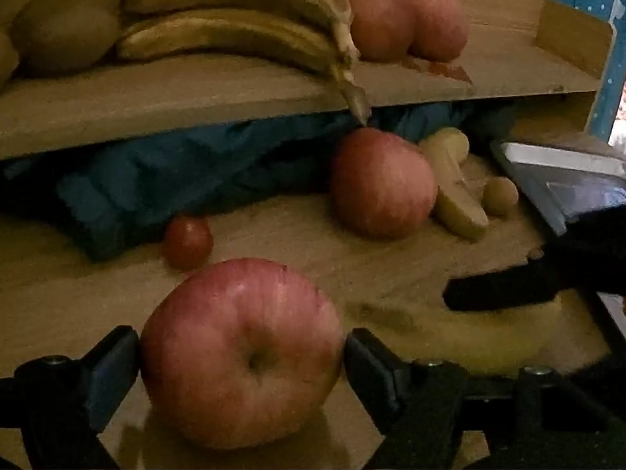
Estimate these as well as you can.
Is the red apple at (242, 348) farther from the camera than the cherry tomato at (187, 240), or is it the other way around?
The cherry tomato.
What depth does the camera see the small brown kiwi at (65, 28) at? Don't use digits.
Two hundred forty-seven millimetres.
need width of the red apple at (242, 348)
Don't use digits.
Fifty-nine millimetres.
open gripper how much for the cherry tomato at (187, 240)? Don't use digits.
Twenty-four millimetres.
